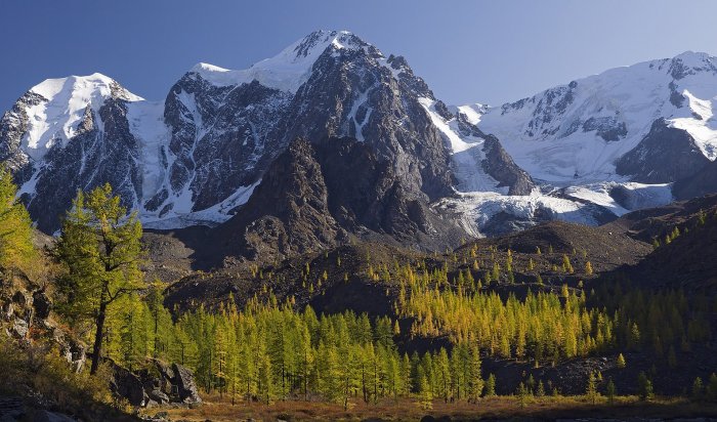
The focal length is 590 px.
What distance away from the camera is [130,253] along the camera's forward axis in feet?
114

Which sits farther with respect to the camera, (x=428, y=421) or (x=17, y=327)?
(x=428, y=421)

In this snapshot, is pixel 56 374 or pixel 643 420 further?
pixel 643 420

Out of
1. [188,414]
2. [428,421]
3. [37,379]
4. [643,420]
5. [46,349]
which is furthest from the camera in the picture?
[643,420]

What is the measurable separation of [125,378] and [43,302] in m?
11.2

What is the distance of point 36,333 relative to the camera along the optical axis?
117ft

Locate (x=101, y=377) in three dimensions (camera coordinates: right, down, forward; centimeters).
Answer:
(-1606, 1042, 3703)

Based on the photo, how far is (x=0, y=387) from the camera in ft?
71.1

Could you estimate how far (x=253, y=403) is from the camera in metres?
79.8

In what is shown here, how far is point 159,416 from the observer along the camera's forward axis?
3972cm

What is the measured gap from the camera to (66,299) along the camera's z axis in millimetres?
37188

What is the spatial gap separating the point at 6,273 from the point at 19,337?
5.39 meters

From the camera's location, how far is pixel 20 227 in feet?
124

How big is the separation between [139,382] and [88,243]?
18.2 metres

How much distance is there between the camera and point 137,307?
1687 inches

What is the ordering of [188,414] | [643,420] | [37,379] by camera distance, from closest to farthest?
[37,379]
[188,414]
[643,420]

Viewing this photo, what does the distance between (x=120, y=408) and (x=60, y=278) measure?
9.15 metres

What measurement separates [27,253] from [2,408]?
23.1 meters

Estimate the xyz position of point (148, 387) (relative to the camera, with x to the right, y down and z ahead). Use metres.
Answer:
(-18.56, 15.58, 52.19)

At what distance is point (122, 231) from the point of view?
34.5m

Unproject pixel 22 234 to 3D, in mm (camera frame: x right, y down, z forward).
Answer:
(-21606, 1480, 38000)

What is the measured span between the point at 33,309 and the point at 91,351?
7.15 m

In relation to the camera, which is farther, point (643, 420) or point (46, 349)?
point (643, 420)
